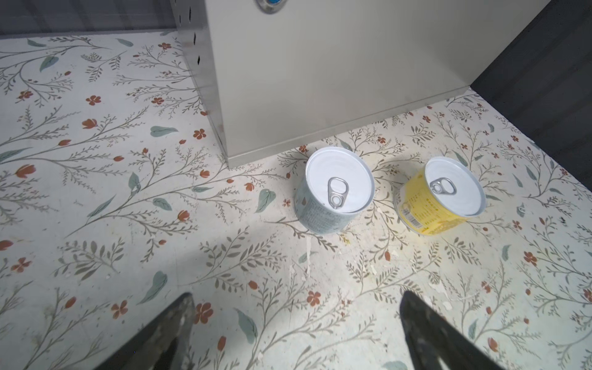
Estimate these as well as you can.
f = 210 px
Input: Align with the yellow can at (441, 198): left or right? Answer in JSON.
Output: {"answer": "right"}
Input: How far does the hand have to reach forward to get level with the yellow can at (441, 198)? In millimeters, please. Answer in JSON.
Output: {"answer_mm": 133}
